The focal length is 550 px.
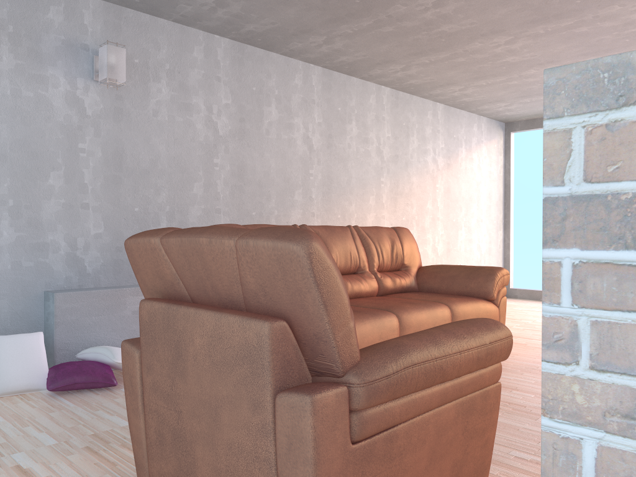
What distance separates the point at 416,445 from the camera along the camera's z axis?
4.81 feet

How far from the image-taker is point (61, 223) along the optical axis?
3.54 metres

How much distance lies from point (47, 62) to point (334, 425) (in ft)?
10.6

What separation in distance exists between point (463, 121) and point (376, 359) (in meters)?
6.18

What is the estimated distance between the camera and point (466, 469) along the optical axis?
1705mm

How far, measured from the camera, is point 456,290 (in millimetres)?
4165

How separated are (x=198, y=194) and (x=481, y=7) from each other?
2.45 m

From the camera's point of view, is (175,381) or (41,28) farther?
(41,28)

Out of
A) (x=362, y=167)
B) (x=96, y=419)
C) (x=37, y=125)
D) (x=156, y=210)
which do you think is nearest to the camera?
(x=96, y=419)

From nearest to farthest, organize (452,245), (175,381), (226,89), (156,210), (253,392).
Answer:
(253,392) < (175,381) < (156,210) < (226,89) < (452,245)

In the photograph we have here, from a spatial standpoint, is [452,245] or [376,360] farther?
[452,245]

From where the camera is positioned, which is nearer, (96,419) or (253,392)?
(253,392)

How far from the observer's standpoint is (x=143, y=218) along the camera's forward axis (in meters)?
3.94

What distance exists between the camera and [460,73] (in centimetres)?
539

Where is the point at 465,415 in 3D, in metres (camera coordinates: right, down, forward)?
(0.44, 0.53, 1.65)

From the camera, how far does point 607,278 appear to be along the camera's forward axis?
0.48 metres

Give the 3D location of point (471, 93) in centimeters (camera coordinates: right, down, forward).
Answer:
(171, -162, 615)

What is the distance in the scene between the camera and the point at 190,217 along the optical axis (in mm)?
4210

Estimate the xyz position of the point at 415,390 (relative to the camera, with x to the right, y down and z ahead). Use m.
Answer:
(0.25, 0.39, 1.41)

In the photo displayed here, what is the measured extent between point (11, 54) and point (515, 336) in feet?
14.3

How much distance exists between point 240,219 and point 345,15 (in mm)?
1772

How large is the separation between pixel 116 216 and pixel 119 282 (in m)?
0.46

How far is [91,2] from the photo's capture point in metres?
3.66
